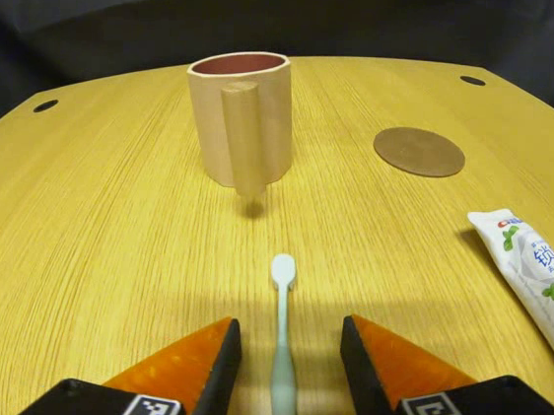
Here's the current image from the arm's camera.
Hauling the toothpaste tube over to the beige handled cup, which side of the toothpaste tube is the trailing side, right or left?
Right.
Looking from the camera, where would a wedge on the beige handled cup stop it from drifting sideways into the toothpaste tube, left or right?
Right.
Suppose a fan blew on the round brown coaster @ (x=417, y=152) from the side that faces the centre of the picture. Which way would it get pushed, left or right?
Right.
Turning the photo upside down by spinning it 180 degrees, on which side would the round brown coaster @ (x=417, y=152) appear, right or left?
Left.
